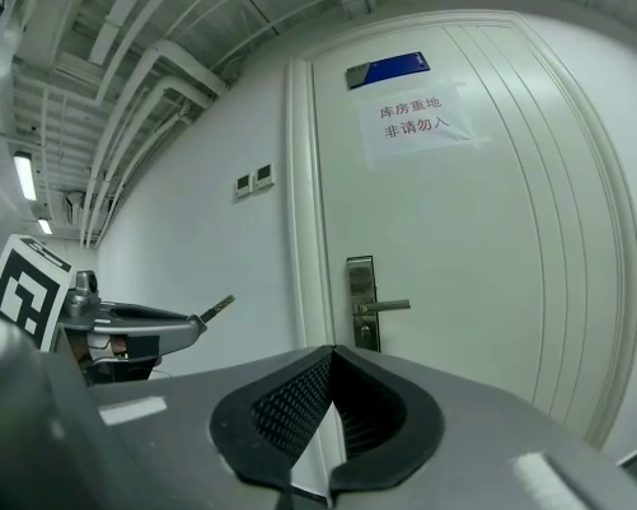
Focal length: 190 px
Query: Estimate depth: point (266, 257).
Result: Its depth is about 25.0 inches.
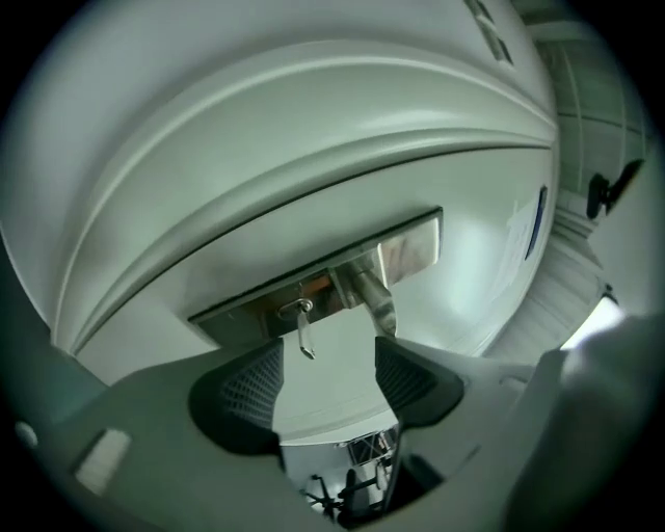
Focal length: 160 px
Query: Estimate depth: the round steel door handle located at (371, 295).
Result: Its depth is about 5.3 inches.
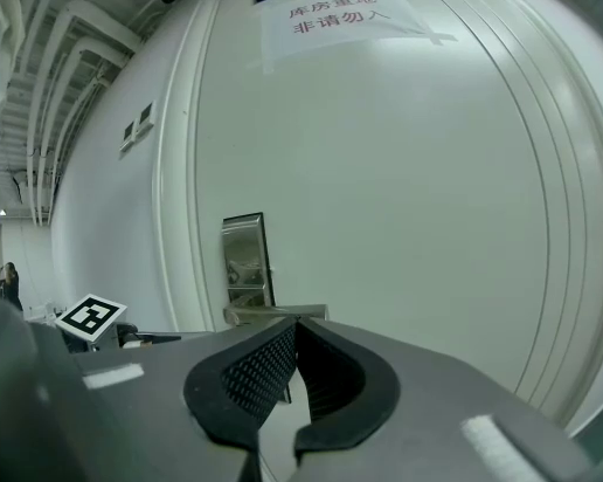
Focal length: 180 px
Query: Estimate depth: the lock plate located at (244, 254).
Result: Its depth is about 9.4 inches.
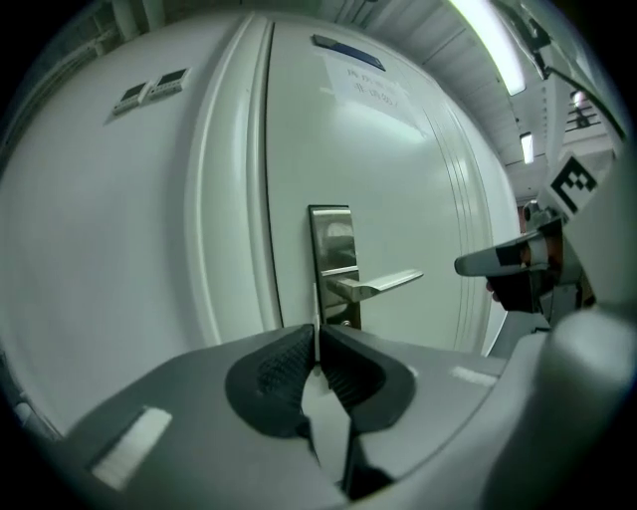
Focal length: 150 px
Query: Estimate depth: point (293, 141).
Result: Its depth is about 8.2 inches.
